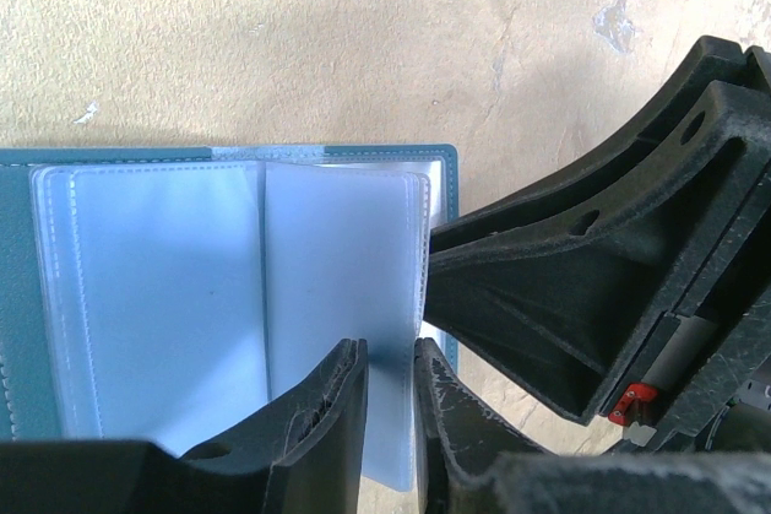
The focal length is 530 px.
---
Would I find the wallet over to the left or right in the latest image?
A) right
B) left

B

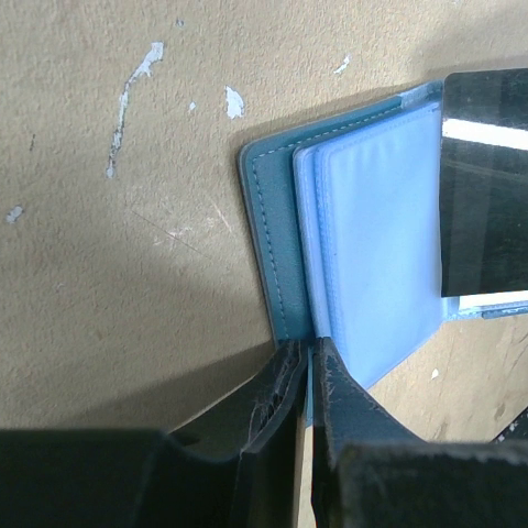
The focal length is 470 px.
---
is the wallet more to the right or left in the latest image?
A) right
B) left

A

